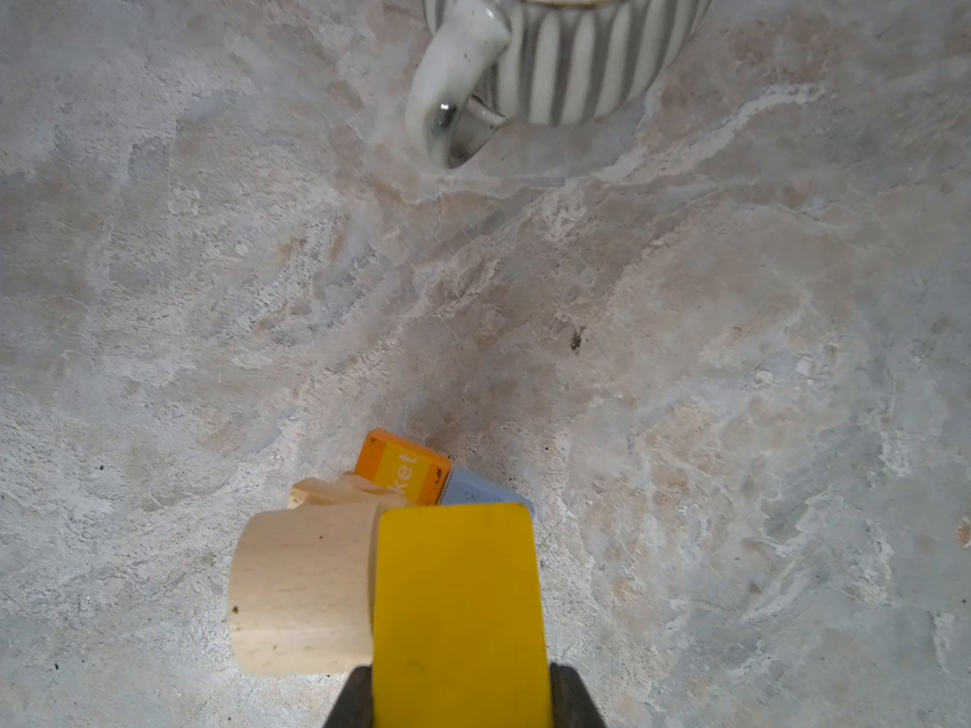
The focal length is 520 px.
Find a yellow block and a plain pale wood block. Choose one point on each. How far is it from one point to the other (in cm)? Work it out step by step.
Yellow block: pixel (463, 708), depth ≈ 8.4 cm
Plain pale wood block: pixel (303, 553), depth ≈ 11.0 cm
Difference in the image plane ≈ 3.8 cm
Depth difference = 11.0 - 8.4 = 2.6 cm
Straight-line distance = √(difference in the image plane² + depth difference²) = √(3.8² + 2.6²) = 4.6 cm
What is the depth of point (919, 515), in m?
0.216
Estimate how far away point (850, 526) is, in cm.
21.8
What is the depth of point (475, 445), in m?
0.225
